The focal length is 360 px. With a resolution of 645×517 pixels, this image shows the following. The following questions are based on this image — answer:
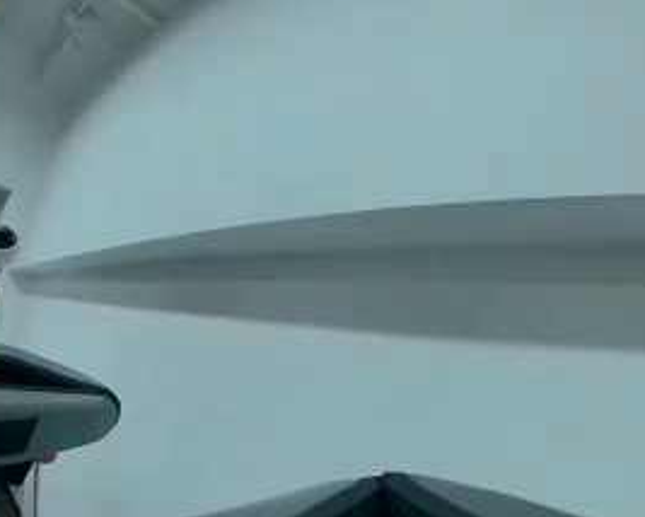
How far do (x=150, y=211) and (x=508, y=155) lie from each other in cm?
92.3

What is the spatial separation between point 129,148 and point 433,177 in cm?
133.5

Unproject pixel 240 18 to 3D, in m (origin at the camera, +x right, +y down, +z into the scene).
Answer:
(-0.326, -0.887, 1.261)

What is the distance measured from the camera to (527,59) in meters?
0.467

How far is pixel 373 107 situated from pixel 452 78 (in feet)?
0.473

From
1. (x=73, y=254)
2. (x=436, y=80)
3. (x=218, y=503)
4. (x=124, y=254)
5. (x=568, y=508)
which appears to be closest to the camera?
(x=568, y=508)

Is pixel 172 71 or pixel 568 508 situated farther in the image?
pixel 172 71

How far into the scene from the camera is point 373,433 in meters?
0.566

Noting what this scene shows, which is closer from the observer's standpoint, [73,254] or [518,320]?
[518,320]

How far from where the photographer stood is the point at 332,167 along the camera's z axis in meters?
0.612

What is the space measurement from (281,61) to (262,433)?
87.9cm

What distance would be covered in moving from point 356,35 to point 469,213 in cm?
53.6

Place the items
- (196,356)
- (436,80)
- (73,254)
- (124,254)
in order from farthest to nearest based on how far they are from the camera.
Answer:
(73,254)
(124,254)
(196,356)
(436,80)

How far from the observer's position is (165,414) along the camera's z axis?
93.6 cm

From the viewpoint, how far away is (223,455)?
2.485 feet

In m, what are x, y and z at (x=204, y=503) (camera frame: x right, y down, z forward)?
(-0.301, 0.565, 0.748)

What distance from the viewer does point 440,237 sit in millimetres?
565

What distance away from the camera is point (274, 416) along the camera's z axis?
70.6 cm

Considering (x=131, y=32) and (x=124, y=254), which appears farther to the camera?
(x=131, y=32)

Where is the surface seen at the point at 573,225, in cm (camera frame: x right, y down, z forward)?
(33.3, -5.2, 41.8)

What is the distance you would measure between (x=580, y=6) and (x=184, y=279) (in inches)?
44.78

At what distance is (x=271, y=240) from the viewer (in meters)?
0.755

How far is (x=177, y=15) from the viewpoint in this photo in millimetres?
2002
